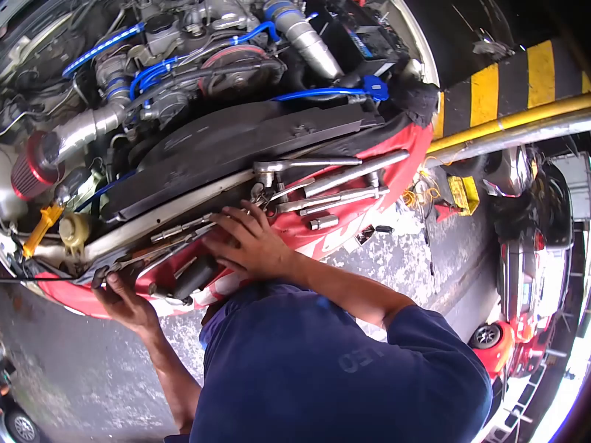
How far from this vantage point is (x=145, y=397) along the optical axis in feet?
4.231

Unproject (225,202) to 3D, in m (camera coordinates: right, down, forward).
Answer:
(-0.129, -0.036, 0.409)

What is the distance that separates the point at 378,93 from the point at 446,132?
5.417 feet

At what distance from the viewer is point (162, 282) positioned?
39.8cm

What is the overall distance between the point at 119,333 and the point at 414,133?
7.479ft

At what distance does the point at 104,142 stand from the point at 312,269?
0.681 meters

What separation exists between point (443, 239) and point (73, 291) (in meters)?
3.365

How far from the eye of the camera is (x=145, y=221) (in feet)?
1.198

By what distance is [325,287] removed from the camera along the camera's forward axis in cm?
40.7

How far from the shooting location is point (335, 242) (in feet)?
2.101

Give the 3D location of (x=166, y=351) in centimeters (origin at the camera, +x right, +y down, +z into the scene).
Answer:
(-21.8, 22.7, 30.1)

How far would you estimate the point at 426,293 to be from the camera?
2463mm

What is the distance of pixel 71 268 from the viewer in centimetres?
29.7

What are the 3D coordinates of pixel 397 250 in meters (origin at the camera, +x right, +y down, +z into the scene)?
(1.068, 0.288, 2.197)

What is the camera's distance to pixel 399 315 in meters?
0.337

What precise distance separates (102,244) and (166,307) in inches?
10.65

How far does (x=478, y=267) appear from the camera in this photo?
125.40 inches
